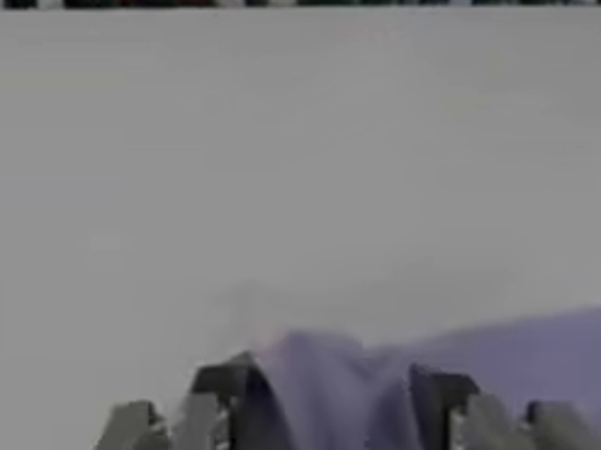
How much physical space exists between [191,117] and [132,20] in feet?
0.320

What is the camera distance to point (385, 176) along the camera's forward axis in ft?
1.113

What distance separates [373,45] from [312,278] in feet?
0.648

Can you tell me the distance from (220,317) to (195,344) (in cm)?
1.4

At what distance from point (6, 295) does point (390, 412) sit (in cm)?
12.7

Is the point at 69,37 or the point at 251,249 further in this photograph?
the point at 69,37

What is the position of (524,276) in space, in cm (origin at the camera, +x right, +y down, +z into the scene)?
(8.3, 1.9, 30.2)

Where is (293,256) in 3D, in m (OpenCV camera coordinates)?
(-0.003, 0.011, 0.291)

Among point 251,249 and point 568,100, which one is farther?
point 568,100

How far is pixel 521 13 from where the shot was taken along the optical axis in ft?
1.670

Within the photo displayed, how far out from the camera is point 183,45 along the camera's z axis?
40.4 cm

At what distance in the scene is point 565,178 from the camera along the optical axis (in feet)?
1.179

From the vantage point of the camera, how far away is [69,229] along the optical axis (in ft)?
0.930

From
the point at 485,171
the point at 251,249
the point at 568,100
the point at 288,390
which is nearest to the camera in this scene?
the point at 288,390

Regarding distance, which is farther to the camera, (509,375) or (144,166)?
(144,166)

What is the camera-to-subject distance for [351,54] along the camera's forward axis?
1.397 feet

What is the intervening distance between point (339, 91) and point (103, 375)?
0.676 ft

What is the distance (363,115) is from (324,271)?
114mm

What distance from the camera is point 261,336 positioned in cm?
25.8

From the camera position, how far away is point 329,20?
45.6 cm

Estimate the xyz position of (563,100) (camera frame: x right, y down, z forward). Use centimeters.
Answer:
(13.7, -6.5, 41.9)

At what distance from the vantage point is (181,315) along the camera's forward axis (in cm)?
26.0

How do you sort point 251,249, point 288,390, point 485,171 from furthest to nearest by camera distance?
point 485,171 > point 251,249 > point 288,390
